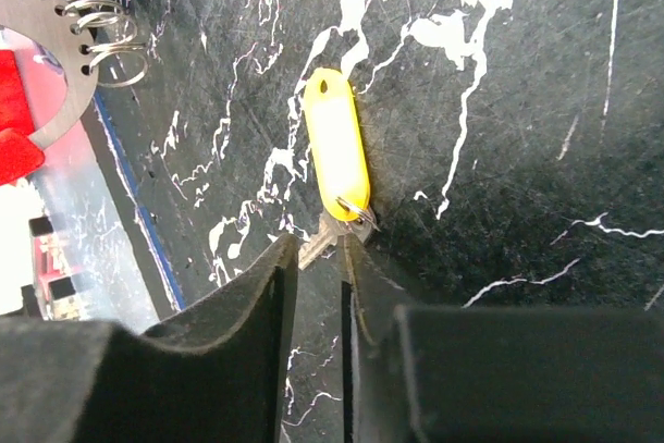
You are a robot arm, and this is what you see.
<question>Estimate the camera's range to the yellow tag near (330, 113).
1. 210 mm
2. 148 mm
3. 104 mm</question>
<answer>2</answer>
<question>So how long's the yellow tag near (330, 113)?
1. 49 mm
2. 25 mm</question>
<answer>1</answer>
